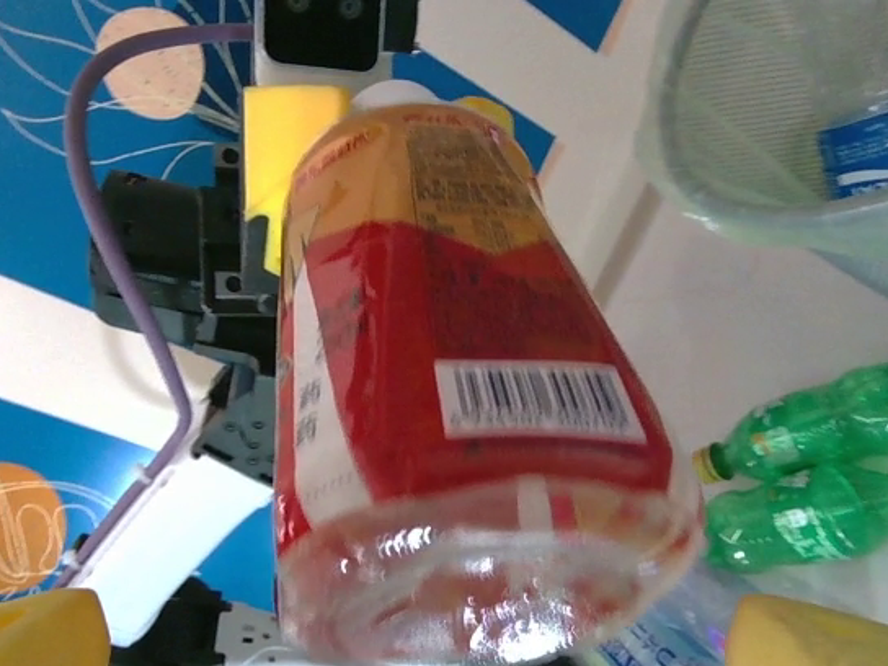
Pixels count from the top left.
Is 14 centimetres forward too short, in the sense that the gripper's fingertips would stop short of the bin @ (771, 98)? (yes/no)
Yes

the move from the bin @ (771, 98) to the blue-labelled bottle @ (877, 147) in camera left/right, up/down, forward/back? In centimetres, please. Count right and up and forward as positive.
[3.6, -3.8, -3.0]

